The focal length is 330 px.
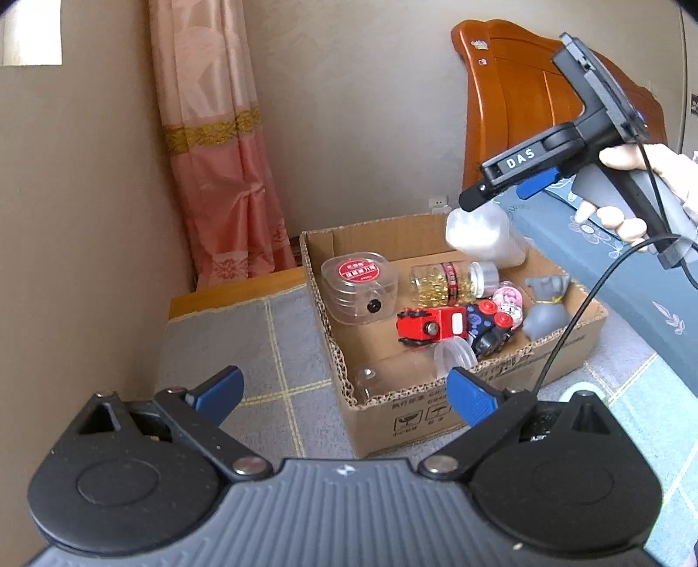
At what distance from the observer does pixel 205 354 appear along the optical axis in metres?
0.320

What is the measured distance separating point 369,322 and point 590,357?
25.8 cm

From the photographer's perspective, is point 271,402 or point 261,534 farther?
point 271,402

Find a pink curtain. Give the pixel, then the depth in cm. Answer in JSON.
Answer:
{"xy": [218, 153], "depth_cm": 59.6}

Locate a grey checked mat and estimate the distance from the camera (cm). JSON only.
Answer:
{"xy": [262, 349], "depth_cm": 32.6}

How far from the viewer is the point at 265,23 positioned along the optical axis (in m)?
0.693

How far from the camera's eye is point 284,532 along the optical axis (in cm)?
4.2

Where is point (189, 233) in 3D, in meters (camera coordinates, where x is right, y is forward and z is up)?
(-0.390, 0.735, 0.148)

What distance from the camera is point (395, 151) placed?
41.14 inches

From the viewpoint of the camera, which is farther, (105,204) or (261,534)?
(105,204)

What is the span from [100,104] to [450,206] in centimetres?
120.6

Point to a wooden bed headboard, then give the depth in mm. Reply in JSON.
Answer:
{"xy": [524, 118], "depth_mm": 890}

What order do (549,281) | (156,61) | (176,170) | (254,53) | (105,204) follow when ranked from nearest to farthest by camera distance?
1. (549,281)
2. (105,204)
3. (156,61)
4. (176,170)
5. (254,53)

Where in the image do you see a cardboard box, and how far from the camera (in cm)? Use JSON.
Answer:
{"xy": [389, 423], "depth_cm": 20.1}

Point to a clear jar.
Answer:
(406, 371)

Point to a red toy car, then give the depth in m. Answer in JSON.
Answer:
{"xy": [430, 325], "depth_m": 0.267}

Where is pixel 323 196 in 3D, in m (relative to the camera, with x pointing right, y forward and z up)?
(-0.077, 1.071, 0.327)

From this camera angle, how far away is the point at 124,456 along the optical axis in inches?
2.09

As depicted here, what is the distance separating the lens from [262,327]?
352 mm

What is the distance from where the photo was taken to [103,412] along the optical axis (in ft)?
0.236

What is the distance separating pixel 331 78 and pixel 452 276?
84.9cm

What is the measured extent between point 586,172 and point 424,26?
39.59 inches

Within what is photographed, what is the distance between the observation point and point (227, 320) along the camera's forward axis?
0.362m
